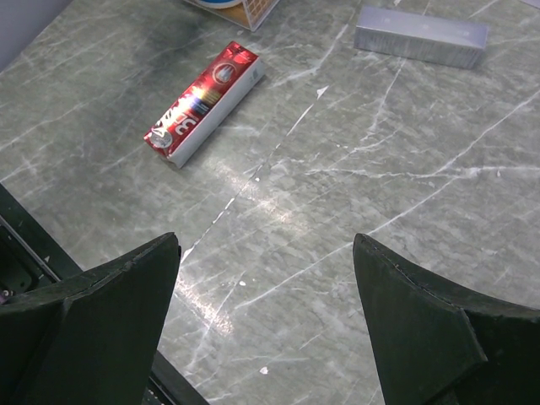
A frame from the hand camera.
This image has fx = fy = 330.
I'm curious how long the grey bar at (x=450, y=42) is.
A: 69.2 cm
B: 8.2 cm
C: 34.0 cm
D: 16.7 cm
D
